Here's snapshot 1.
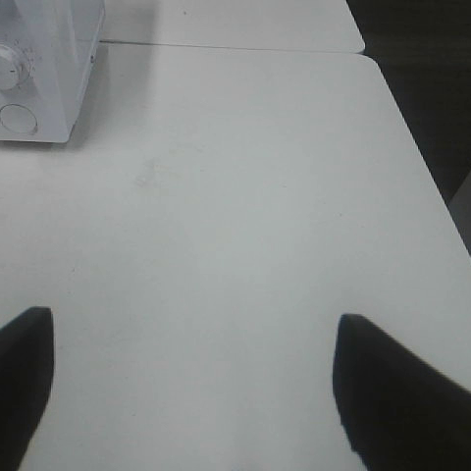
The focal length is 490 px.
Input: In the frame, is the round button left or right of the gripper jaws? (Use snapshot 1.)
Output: left
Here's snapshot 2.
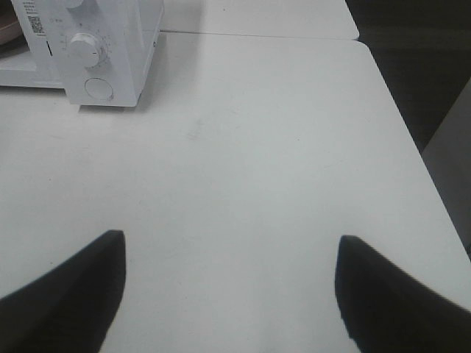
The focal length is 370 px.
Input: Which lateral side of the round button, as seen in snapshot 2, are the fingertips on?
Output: right
